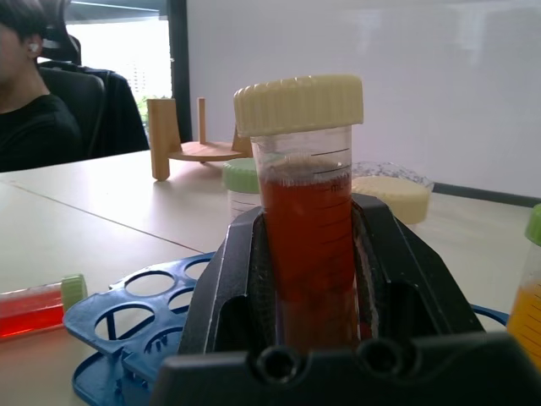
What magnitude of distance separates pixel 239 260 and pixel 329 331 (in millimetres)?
36

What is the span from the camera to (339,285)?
86mm

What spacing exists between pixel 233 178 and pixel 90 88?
99.2 centimetres

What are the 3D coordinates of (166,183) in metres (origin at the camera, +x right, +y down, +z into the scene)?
(-0.163, -0.032, 0.538)

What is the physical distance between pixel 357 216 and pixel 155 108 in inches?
21.03

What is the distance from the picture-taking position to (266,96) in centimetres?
7.3

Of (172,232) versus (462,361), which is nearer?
(462,361)

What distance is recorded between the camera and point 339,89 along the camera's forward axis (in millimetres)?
73

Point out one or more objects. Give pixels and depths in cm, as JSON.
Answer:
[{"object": "cream cap", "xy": [299, 106], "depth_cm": 7.2}]

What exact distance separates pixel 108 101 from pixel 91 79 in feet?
0.25

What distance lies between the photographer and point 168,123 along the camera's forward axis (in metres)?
0.57

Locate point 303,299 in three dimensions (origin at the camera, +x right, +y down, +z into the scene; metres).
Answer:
(0.009, 0.025, 0.086)

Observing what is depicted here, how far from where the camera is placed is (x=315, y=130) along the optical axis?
7.4 centimetres

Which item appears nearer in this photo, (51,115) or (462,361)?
(462,361)

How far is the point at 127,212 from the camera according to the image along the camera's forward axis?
412 millimetres

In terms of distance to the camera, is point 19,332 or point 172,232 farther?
point 172,232

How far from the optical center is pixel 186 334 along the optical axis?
0.06 m

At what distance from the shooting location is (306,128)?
0.240 ft
